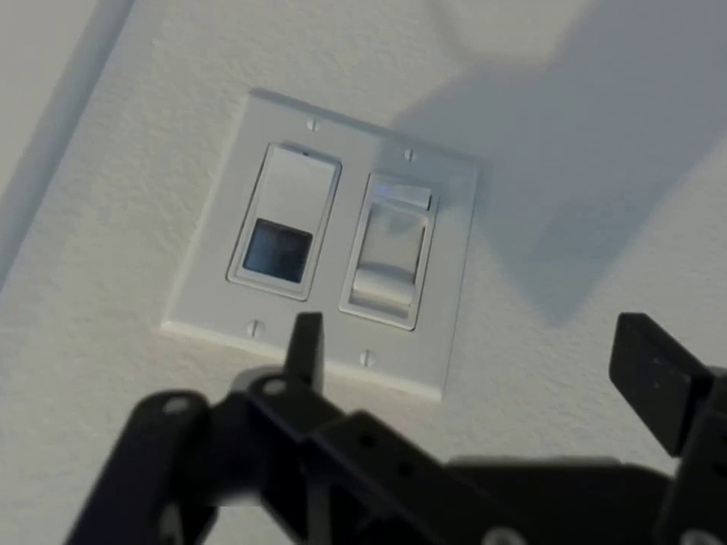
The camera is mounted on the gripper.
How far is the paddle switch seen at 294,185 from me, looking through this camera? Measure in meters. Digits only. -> 0.24
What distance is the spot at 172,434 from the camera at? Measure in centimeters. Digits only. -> 10
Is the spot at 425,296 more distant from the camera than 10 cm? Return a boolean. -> True
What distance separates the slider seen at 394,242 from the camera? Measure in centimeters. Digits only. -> 24
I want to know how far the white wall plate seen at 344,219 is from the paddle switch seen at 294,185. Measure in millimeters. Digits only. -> 26
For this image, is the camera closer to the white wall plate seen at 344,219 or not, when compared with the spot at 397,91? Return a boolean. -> True
